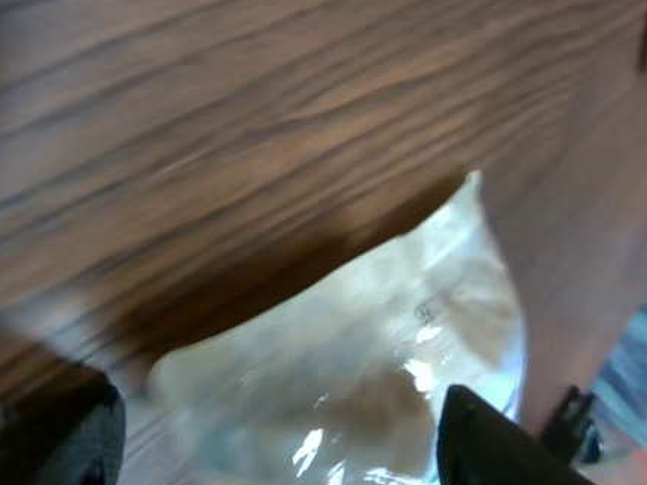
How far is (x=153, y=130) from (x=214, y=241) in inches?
1.08

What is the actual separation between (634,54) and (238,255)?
0.895ft

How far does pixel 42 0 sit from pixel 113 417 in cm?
6.6

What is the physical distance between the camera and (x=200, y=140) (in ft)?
0.29

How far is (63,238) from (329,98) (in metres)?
0.07

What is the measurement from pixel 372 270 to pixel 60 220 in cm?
8.1

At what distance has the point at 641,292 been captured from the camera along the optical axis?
1.917 ft

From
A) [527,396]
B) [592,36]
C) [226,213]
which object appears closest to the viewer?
[226,213]

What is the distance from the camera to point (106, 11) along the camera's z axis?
6.9cm

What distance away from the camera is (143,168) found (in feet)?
0.27

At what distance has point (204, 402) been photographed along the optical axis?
0.10 meters

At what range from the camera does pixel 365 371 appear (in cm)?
12.9

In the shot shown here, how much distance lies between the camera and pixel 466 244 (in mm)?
163

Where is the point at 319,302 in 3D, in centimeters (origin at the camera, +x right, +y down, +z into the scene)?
(-0.1, 1.5, 12.2)

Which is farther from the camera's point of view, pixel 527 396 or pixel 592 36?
pixel 527 396

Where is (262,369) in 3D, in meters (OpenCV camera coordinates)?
(-0.015, 0.030, 0.113)

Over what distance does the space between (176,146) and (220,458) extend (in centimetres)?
7.2

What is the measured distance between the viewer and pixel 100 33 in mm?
70

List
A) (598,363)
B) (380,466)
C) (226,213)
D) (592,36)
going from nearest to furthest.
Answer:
(226,213) → (380,466) → (592,36) → (598,363)

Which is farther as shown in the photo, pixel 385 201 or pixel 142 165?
pixel 385 201

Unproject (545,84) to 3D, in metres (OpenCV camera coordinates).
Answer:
(0.087, -0.063, 0.200)

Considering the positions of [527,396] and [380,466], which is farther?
[527,396]

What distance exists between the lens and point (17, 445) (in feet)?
0.26
